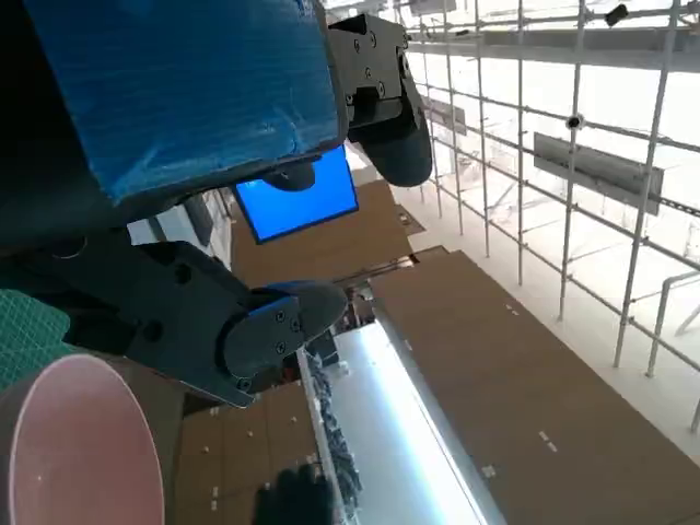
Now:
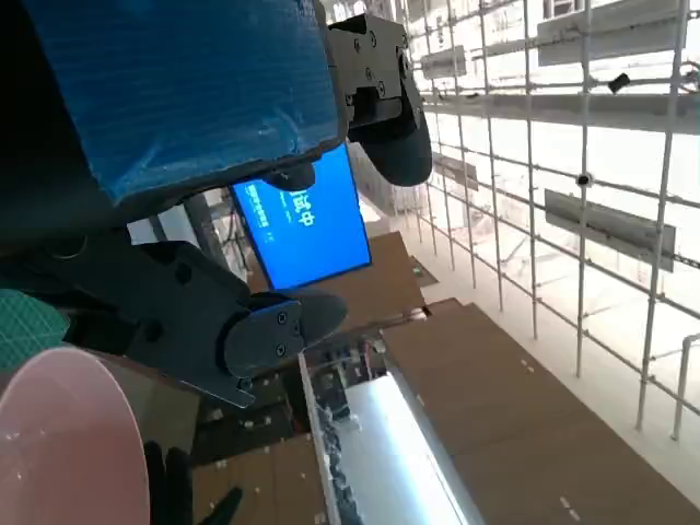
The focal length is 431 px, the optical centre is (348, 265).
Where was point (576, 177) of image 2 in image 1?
[567, 119]
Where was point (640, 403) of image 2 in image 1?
[618, 343]
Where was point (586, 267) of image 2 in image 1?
[573, 212]
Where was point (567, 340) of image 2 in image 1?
[551, 285]
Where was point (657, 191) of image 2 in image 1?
[648, 133]
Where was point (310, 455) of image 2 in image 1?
[300, 400]
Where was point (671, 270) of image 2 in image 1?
[656, 214]
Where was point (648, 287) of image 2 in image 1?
[632, 231]
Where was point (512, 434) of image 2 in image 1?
[496, 376]
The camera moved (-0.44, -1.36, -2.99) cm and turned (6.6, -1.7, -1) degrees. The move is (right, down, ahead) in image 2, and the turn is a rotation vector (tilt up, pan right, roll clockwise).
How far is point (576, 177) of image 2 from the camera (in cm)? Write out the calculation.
Same point in image 1: (567, 119)
Lens distortion: small
With the camera's turn undone = (567, 119) rotated by (-6.6, 1.7, 1) degrees = (578, 175)
Parallax in x = 578 - 576 = 2 px, too small to triangulate
Depth ~ 328.3 cm
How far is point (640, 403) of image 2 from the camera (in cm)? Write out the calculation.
Same point in image 1: (618, 343)
Lens distortion: small
With the camera's turn undone = (618, 343) rotated by (-6.6, 1.7, 1) degrees = (643, 403)
Parallax in x = 643 - 640 = 3 px, too small to triangulate
Depth ~ 285.1 cm
